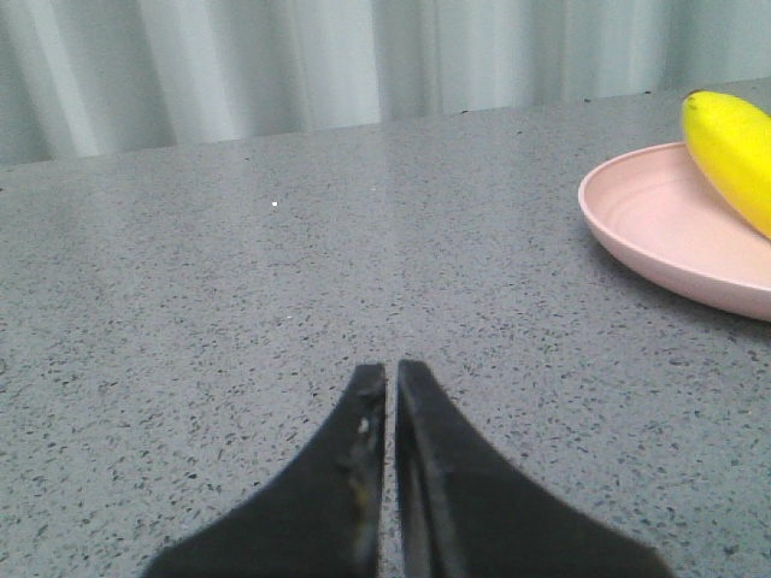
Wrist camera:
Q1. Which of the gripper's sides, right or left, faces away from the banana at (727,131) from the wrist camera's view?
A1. left

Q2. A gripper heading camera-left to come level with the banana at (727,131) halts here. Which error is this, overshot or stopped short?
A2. overshot

